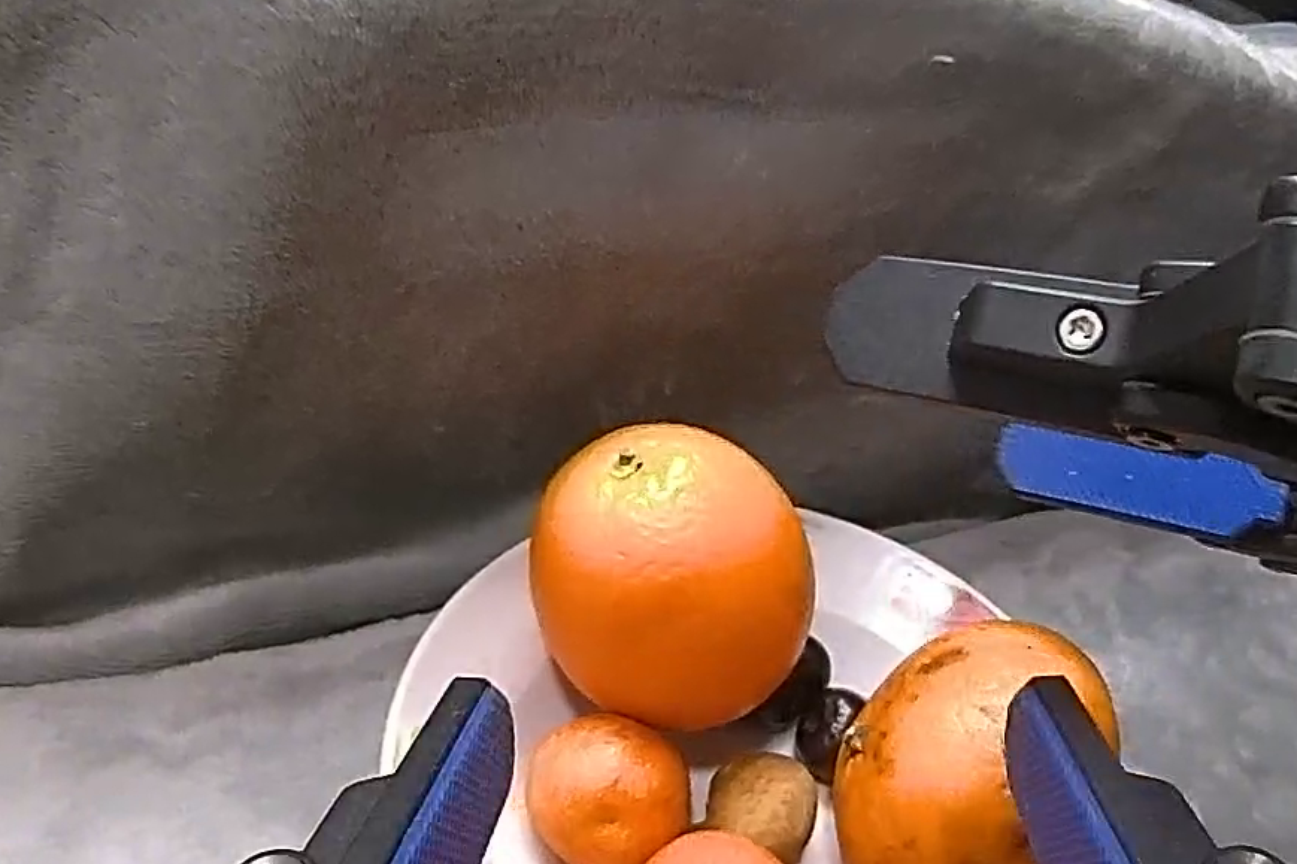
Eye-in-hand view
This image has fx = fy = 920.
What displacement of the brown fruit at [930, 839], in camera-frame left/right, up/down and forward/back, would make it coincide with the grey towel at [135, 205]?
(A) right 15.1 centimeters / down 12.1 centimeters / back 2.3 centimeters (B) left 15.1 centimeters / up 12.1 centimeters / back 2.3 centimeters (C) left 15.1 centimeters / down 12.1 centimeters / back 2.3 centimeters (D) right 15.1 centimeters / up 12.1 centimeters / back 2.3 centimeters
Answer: (B)
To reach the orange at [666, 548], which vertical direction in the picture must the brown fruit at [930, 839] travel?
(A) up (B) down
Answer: (A)
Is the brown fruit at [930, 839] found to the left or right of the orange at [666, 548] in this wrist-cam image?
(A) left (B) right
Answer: (B)
